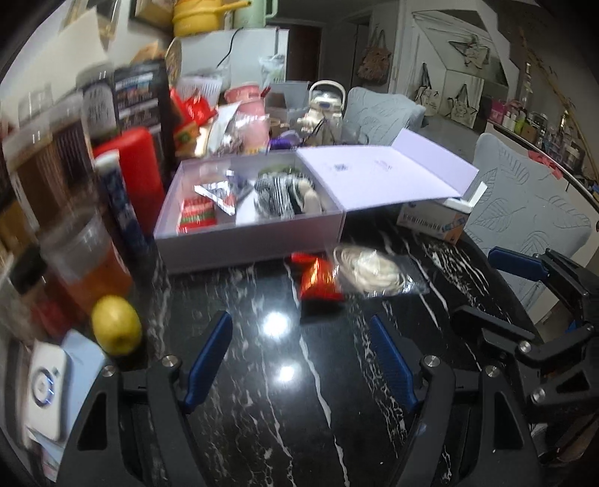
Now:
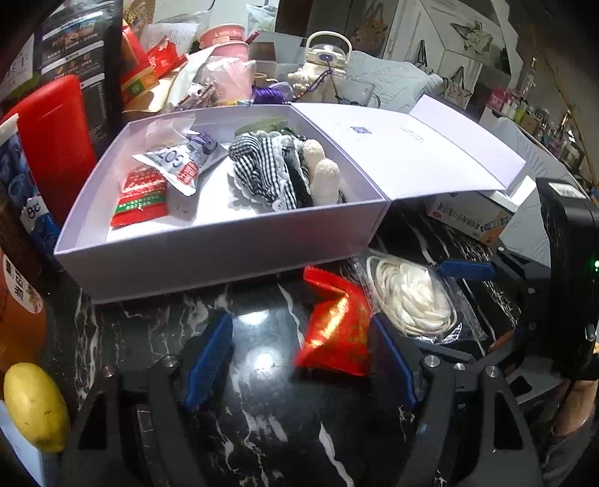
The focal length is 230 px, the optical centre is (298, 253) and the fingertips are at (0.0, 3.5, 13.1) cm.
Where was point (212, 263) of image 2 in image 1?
[246, 247]
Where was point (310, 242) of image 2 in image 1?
[300, 238]
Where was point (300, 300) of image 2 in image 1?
[294, 271]
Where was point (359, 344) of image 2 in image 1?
[330, 283]
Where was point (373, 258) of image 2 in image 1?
[340, 247]
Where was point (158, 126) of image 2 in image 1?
[207, 169]
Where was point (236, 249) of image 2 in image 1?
[258, 239]
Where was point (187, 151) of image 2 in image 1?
[228, 187]
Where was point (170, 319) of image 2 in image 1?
[220, 279]
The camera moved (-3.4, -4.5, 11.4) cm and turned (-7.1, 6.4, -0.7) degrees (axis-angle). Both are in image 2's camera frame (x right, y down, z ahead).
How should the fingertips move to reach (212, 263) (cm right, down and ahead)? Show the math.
Same point in image 1: (246, 247)
Lens distortion: small
Without the rotation = (246, 247) rotated by (7.1, -6.4, 0.7) degrees = (218, 217)
Shift in y = 217 − 263 = -46 px
Pixels from centre = 217 − 253 = -36 px
Depth = (focal length × move down − pixels from centre × move ahead) / shift = (230 × (-4.5) − (-36) × 11.4) / (-46) = (-1035 − (-410.4)) / (-46) = -624.6 / (-46) = 13.6 cm
Right of the camera ≈ -5.3 cm
Down from the camera ≈ 0.7 cm
From the fingertips = (right, down, depth) − fingertips = (-5.3, 0.7, 13.6) − (0.0, 3.5, 13.1) = (-5.3, -2.8, 0.5) cm
Between the fingers? no
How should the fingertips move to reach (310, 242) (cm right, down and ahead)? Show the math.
Same point in image 1: (300, 238)
Lens distortion: small
Without the rotation = (300, 238) rotated by (7.1, -6.4, 0.7) degrees = (274, 209)
Shift in x = 274 − 310 = -36 px
Pixels from centre = 274 − 298 = -24 px
Depth = (focal length × move right − pixels from centre × move ahead) / shift = (230 × (-3.4) − (-24) × 11.4) / (-36) = (-782 − (-273.6)) / (-36) = -508.4 / (-36) = 14.1 cm
Right of the camera = (x − centre x) × depth / focal length = (310 − 298) × 14.1 / 230 = 0.7 cm
Down from the camera = (y − centre y) × depth / focal length = (242 − 253) × 14.1 / 230 = -0.7 cm
From the fingertips = (right, down, depth) − fingertips = (0.7, -0.7, 14.1) − (0.0, 3.5, 13.1) = (0.7, -4.2, 1.0) cm
Between the fingers? no
